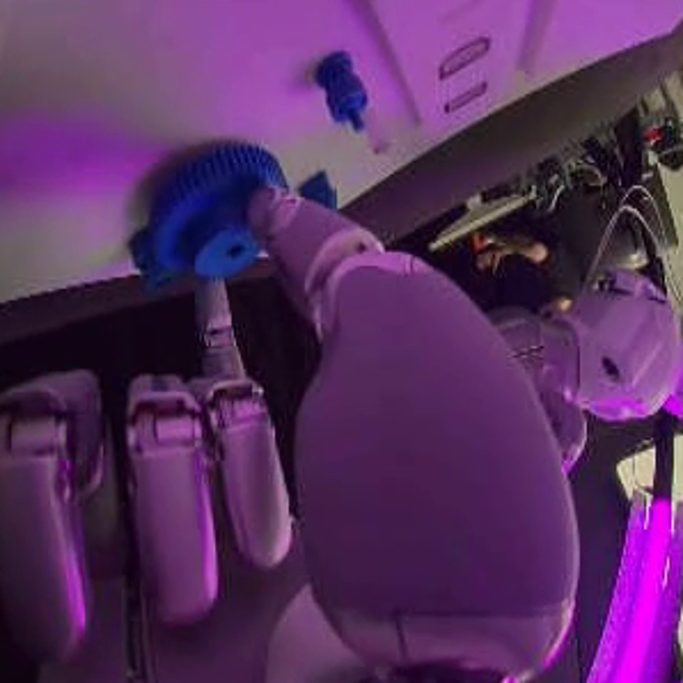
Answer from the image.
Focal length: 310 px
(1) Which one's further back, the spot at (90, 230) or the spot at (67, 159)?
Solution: The spot at (90, 230).
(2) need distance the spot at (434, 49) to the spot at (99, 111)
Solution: 10.8 cm.
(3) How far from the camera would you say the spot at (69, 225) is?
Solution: 8.3 cm.
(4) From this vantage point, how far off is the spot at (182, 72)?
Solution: 6.2 cm.
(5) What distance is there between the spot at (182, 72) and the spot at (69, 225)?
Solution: 6.7 cm.
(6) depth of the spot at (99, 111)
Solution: 5.4 cm.
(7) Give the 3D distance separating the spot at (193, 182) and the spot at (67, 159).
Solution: 4.6 cm.
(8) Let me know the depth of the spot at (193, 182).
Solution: 9.8 cm.
